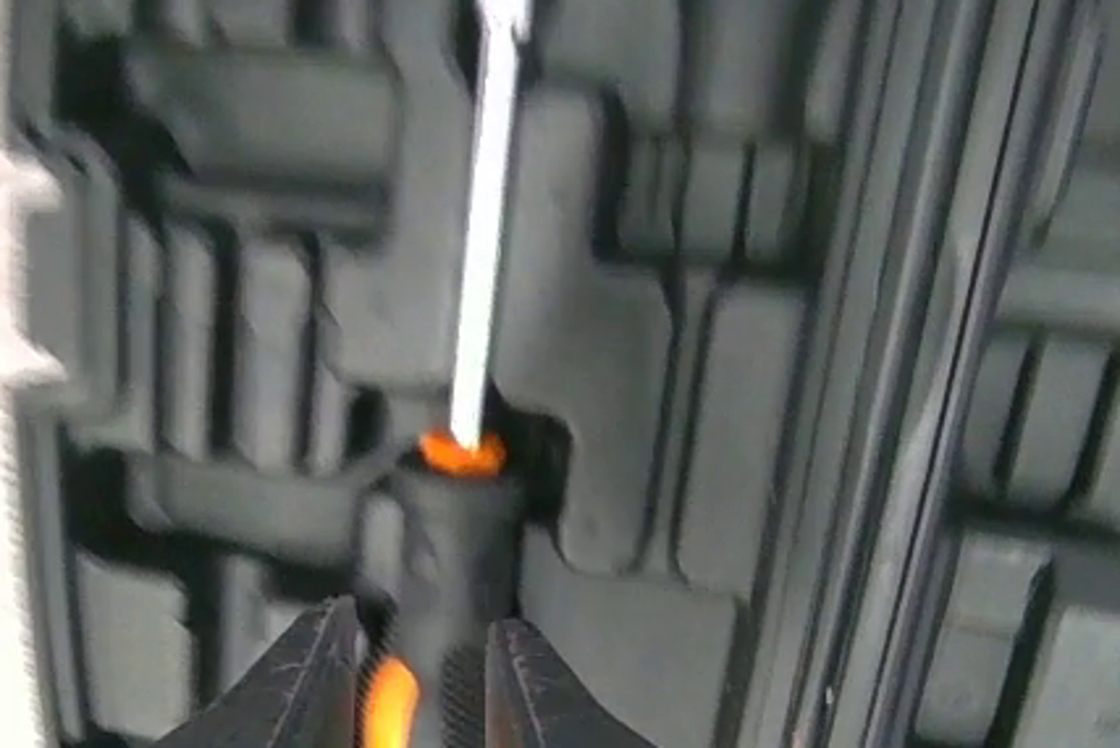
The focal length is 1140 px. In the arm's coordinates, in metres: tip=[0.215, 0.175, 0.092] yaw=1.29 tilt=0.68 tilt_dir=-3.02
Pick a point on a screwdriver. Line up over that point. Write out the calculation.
Screwdriver: at (460, 497)
Going straight down, the gripper lands at: (512, 531)
Gap right in the picture ≈ -0.008 m
Gap up in the picture ≈ 0.007 m
Picture right, in the arm's axes = (cos(yaw), sin(yaw)) = (cos(1.29), sin(1.29)) = (0.277, 0.961)
Picture up, in the arm's axes = (-sin(yaw), cos(yaw)) = (-0.961, 0.277)
Move = gap right × picture right + gap up × picture up = -0.008 × (0.277, 0.961) + 0.007 × (-0.961, 0.277) = (-0.009, -0.006) m
New position = tip + move = (0.215, 0.175) + (-0.009, -0.006) = (0.206, 0.169) m
Length of the move = √((-0.009)² + (-0.006)²) = 0.011 m
Lined up before moving (within 0.02 m)? 0.011 < 0.02, so yes
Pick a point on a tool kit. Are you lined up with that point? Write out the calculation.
Tool kit: at (1016, 321)
Going straight down, the gripper lands at: (512, 531)
Gap right in the picture ≈ 0.077 m
Gap up in the picture ≈ 0.037 m
Picture right, in the arm's axes = (cos(yaw), sin(yaw)) = (cos(1.29), sin(1.29)) = (0.277, 0.961)
Picture up, in the arm's axes = (-sin(yaw), cos(yaw)) = (-0.961, 0.277)
Move = gap right × picture right + gap up × picture up = 0.077 × (0.277, 0.961) + 0.037 × (-0.961, 0.277) = (-0.014, 0.084) m
New position = tip + move = (0.215, 0.175) + (-0.014, 0.084) = (0.201, 0.259) m
Length of the move = √((-0.014)² + 0.084²) = 0.085 m
Lined up (within 0.02 m)? 0.085 ≥ 0.02, so no
